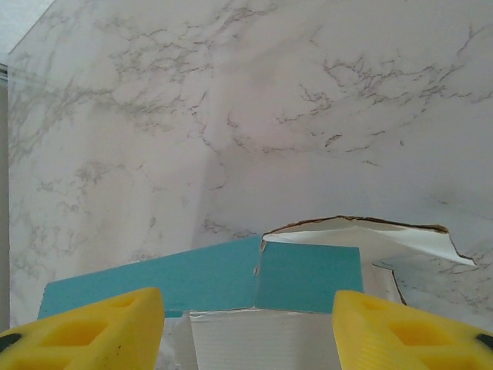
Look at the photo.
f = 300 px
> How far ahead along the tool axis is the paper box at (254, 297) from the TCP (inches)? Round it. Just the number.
1
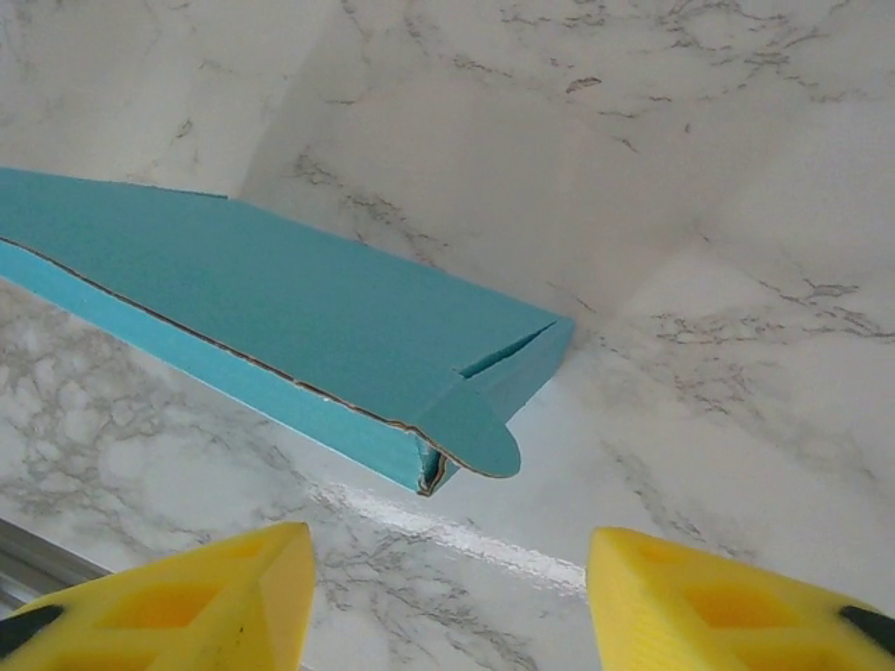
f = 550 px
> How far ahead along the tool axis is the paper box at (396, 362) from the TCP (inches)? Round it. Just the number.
2
